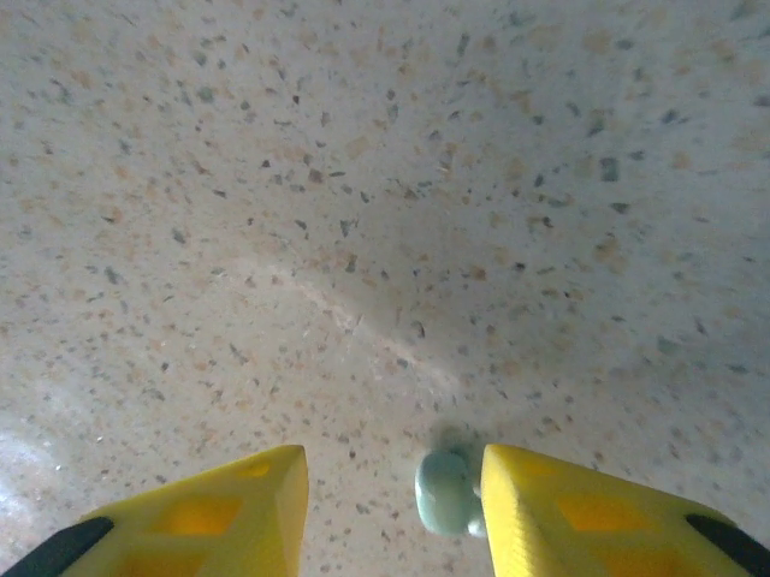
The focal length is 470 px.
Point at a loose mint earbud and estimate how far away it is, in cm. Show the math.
Pixel: (448, 491)
Endpoints: (439, 449), (454, 535)
Apparent size = √((454 - 439)² + (535 - 449)²) = 87 px
Actual size ≈ 2.2 cm
Depth = focal length · actual size / apparent size = 470 · 2.2 / 87 = 11.9 cm
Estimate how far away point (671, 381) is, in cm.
10.2
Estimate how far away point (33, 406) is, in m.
0.158
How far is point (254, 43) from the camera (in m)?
0.094
